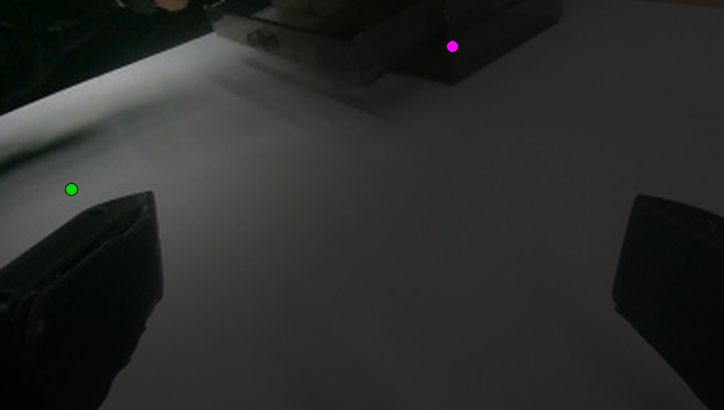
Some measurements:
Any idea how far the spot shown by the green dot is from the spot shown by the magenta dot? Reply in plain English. Roughly 28.5 cm.
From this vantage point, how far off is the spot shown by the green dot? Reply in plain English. The depth is 32.2 cm.
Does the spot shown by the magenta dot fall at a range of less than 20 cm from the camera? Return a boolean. False
